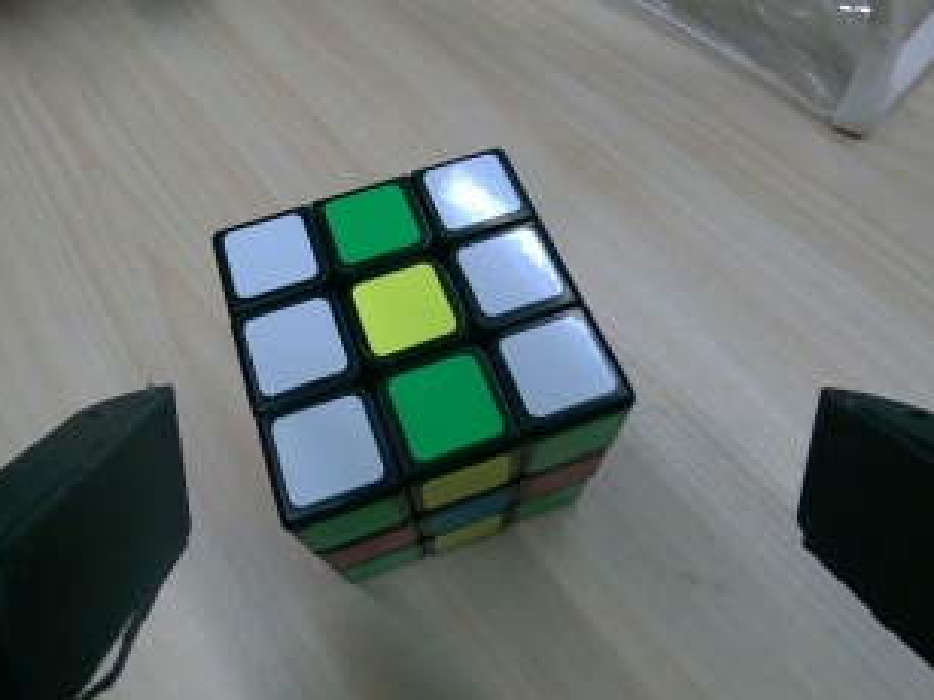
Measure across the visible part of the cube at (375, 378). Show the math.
Real span ≈ 5.5 cm
Endpoints: (254, 416), (588, 313)
Span in the image = √((588 − 254)² + (416 − 313)²) = 350 px
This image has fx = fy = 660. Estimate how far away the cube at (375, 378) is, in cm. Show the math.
Depth = focal length × real span ÷ span in the image = 660 × 5.5 ÷ 350 = 10.4 cm
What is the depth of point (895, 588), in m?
0.076
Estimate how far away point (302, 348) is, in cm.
10.6
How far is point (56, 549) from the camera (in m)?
0.062
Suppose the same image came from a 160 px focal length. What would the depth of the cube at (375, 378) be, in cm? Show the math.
Depth = focal length × real span ÷ span in the image = 160 × 5.5 ÷ 350 = 2.5 cm
